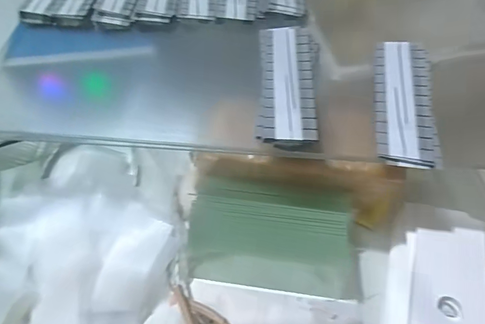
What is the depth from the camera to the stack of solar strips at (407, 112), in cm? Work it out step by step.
Opposite edges: (395, 41), (411, 167)
Real size across the view ≈ 10.4 cm
Size in pixels = sqrt((411 - 395)^2 + (167 - 41)^2) = 127 px
Focal length ≈ 350 px
Distance = focal length * real size / size in pixels = 350 * 10.4 / 127 = 28.7 cm
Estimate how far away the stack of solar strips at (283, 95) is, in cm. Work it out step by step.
Opposite edges: (287, 26), (287, 149)
Real size across the view ≈ 10.4 cm
Size in pixels = 149 - 26 = 123 px
Distance = focal length * real size / size in pixels = 350 * 10.4 / 123 = 29.6 cm
